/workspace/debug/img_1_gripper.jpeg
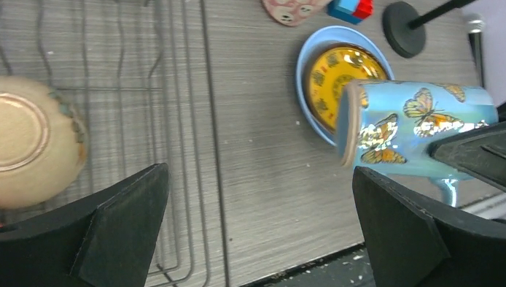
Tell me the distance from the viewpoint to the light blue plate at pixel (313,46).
45.4cm
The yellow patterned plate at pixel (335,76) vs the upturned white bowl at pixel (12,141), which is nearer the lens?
the upturned white bowl
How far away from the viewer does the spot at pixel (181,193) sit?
36.7cm
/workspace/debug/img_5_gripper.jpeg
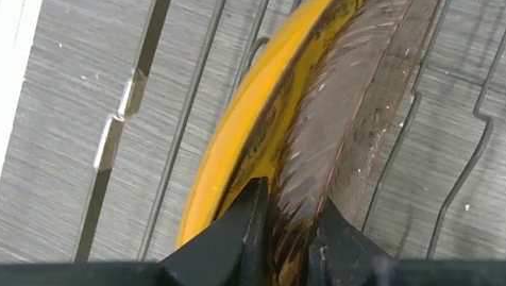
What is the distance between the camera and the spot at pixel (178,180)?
29.1cm
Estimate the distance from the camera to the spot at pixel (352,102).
12.4cm
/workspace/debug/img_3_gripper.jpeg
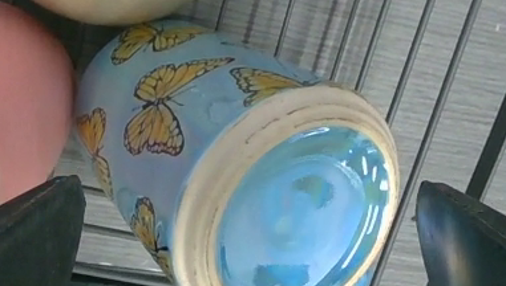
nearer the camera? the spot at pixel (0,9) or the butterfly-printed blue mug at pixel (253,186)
the butterfly-printed blue mug at pixel (253,186)
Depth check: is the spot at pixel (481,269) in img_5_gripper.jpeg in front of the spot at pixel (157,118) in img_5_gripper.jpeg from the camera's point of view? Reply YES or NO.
YES
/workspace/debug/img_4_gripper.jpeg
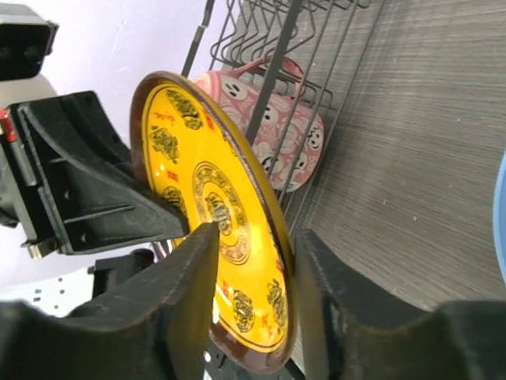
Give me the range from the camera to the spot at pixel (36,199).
26.8cm
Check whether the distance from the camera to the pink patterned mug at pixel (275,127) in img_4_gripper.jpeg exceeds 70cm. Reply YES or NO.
NO
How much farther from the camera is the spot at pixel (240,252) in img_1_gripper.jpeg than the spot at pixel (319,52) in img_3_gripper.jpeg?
8.8cm
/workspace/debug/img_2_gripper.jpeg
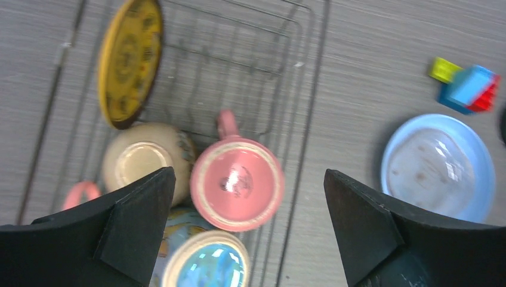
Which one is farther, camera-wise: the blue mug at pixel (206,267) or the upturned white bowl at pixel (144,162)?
the upturned white bowl
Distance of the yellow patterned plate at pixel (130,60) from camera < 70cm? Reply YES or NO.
YES
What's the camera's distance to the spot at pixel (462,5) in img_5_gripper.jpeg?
22.7cm
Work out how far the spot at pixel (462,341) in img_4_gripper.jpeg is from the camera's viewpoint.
3.1cm
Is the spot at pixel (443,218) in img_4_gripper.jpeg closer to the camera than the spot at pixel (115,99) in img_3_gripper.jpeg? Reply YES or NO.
NO
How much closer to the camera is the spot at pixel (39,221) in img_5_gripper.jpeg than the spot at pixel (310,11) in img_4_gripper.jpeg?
17.3cm
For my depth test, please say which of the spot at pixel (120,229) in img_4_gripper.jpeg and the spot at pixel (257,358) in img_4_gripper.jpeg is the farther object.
the spot at pixel (120,229) in img_4_gripper.jpeg
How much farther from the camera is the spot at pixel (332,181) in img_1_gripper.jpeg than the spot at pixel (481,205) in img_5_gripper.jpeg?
22.9cm
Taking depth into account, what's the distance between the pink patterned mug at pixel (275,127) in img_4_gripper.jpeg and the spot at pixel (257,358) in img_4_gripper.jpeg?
21.3cm
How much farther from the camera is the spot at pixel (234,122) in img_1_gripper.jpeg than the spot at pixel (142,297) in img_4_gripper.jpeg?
32.7cm
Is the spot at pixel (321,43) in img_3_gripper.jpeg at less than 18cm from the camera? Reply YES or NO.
NO
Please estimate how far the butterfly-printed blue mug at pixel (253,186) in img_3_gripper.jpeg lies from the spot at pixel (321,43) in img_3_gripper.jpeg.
15.8cm
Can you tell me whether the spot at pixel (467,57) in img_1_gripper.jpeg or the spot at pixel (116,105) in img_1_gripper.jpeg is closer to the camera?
the spot at pixel (116,105) in img_1_gripper.jpeg
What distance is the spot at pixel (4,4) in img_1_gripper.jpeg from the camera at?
31.7cm
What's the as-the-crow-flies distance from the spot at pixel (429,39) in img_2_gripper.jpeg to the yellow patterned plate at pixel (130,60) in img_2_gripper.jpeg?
47.9cm
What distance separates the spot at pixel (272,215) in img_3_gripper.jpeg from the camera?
16.6cm
